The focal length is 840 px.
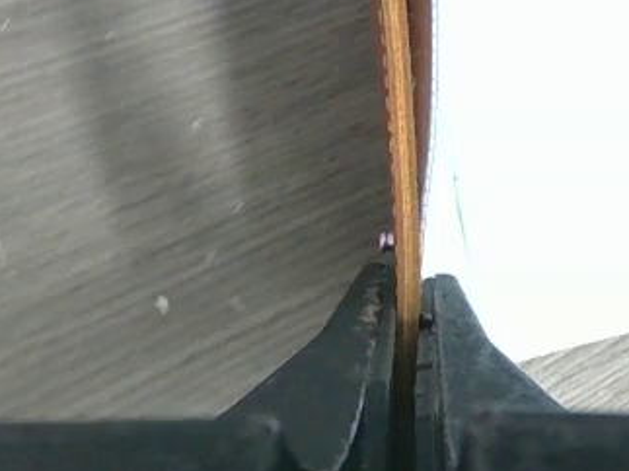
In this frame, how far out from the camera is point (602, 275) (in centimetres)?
18.9

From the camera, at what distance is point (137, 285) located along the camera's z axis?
6.82 inches

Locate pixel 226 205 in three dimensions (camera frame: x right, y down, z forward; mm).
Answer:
(-17, -6, 177)

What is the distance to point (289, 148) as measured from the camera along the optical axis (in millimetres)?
180

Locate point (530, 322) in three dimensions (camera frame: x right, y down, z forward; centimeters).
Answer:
(5.0, 2.0, 19.1)

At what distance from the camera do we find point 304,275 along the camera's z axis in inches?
7.29

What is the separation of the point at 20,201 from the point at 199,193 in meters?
0.03

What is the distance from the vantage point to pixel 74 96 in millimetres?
164

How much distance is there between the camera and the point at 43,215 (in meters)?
0.17

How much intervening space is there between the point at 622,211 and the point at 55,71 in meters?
0.12

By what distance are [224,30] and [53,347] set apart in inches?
2.77

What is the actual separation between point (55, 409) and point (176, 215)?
4.4 cm

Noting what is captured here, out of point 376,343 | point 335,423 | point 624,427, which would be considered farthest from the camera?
point 376,343

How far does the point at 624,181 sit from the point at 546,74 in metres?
0.03

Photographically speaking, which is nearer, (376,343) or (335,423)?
(335,423)

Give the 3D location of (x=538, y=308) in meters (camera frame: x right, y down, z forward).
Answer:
(0.052, 0.017, 0.190)

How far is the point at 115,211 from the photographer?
17.0 centimetres

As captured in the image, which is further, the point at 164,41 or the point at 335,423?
the point at 164,41

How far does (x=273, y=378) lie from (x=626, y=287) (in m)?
0.12

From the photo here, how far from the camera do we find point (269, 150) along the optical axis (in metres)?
0.18

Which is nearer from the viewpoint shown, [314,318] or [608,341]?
[314,318]

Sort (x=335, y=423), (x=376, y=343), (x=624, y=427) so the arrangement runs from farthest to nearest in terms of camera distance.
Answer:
(x=376, y=343) > (x=335, y=423) > (x=624, y=427)

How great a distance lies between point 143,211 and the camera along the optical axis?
171 mm
